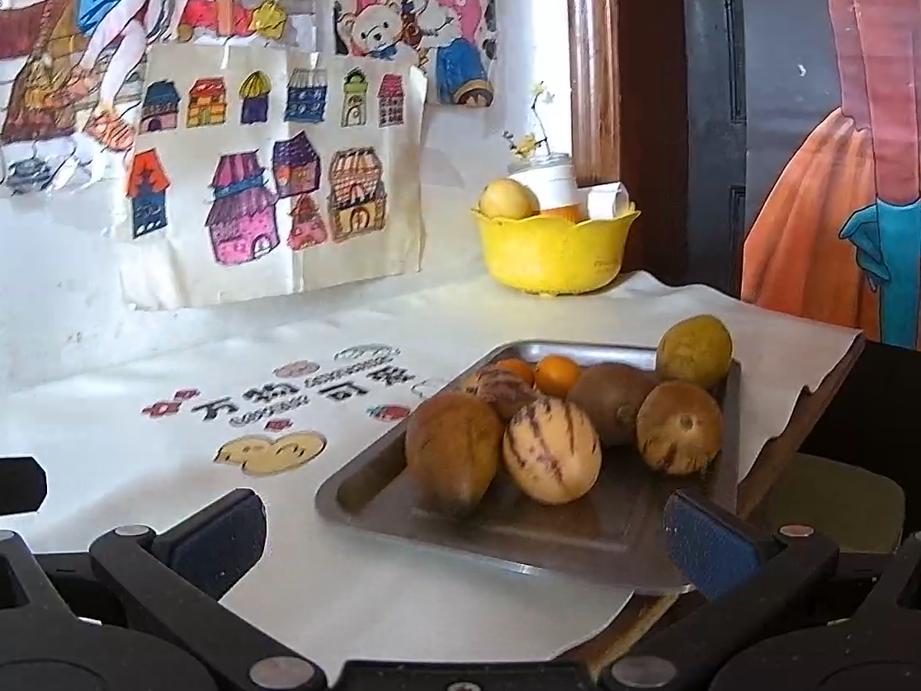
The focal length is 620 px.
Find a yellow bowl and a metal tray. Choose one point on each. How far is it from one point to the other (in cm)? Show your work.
Yellow bowl: pixel (541, 256), depth ≈ 68.5 cm
Metal tray: pixel (606, 539), depth ≈ 27.8 cm
Gap across the image ≈ 19.3 cm
Depth gap = 68.5 - 27.8 = 40.7 cm
Distance = √(gap across the image² + depth gap²) = √(19.3² + 40.7²) = 45.0 cm
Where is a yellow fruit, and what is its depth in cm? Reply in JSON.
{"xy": [693, 352], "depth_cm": 40.3}
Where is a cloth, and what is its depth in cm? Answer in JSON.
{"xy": [125, 442], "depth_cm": 38.2}
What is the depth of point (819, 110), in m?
0.75
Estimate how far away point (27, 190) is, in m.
0.43
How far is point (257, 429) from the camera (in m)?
0.41
